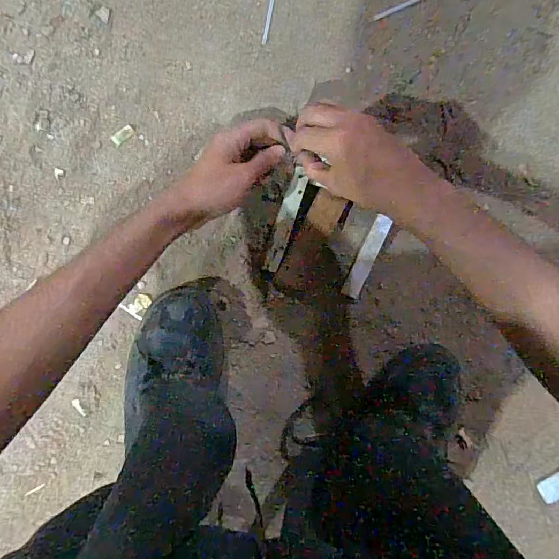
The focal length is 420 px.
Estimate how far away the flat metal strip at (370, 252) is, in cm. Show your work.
Edges: (386, 216), (347, 297)
Real span ≈ 10.2 cm
Apparent span = √((386 - 347)² + (297 - 216)²) = 90 px
Distance from the camera = focal length × real span / apparent span = 420 × 10.2 / 90 = 47.6 cm
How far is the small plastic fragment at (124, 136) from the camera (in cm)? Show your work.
Edges: (112, 142), (133, 127)
Real span ≈ 2.8 cm
Apparent span = √((133 - 112)² + (142 - 127)²) = 26 px
Distance from the camera = focal length × real span / apparent span = 420 × 2.8 / 26 = 45.2 cm
